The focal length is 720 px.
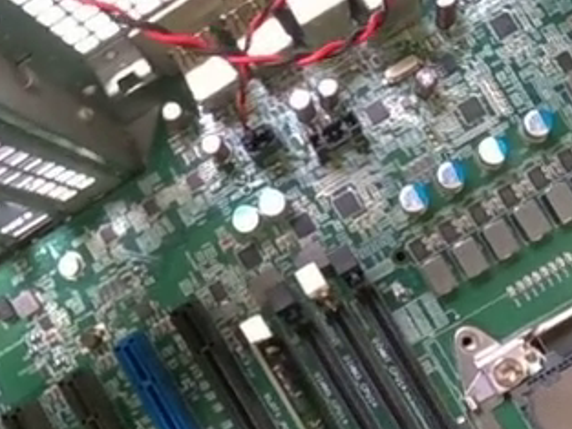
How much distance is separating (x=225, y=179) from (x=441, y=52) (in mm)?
76

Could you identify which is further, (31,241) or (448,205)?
(31,241)

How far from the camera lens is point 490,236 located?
205 millimetres

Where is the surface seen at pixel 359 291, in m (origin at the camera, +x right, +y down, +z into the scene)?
(0.022, 0.023, 0.209)

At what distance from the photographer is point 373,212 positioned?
0.22 m

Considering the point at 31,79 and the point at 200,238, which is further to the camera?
the point at 200,238

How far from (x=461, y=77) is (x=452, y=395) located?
0.10 m

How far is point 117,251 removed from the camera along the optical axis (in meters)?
0.23

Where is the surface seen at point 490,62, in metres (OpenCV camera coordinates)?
(0.061, -0.045, 0.217)

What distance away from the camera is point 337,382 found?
0.687ft

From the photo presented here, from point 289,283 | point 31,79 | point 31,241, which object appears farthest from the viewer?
point 31,241

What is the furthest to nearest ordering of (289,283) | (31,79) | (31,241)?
(31,241)
(289,283)
(31,79)

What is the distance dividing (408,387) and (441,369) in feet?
0.04

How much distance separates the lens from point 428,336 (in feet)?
0.69

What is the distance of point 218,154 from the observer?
0.718 ft

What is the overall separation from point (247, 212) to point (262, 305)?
0.03 metres

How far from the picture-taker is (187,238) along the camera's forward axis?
8.89 inches

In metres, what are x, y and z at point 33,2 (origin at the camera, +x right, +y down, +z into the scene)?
(-0.054, -0.045, 0.167)

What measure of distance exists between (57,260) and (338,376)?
0.10 meters

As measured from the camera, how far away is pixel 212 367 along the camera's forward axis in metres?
0.21

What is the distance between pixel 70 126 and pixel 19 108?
0.093 ft

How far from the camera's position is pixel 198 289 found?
22.3 cm

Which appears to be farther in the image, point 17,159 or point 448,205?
point 448,205
